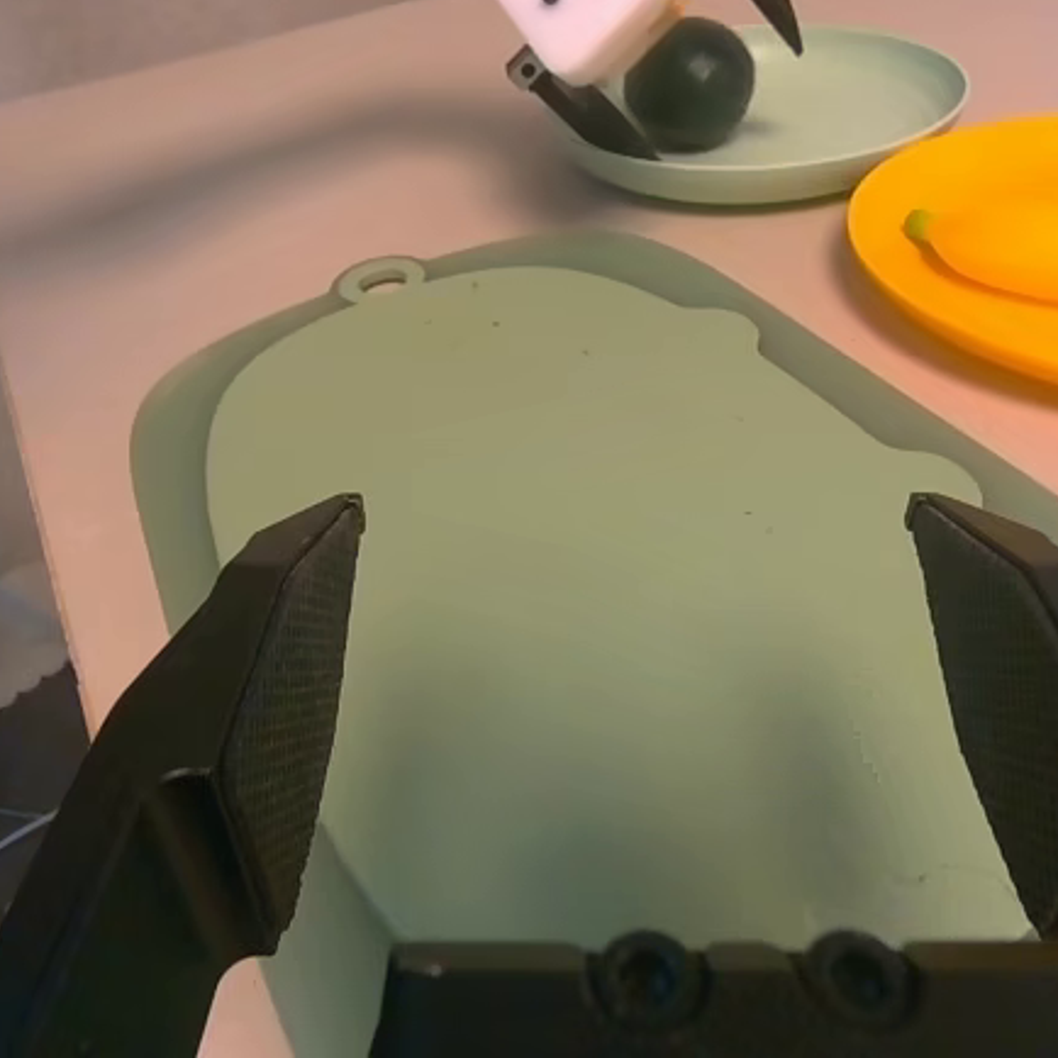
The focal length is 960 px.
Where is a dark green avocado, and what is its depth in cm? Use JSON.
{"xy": [691, 88], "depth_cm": 40.1}
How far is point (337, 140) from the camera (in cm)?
49.6
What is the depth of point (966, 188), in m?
0.365
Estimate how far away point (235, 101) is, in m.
0.558
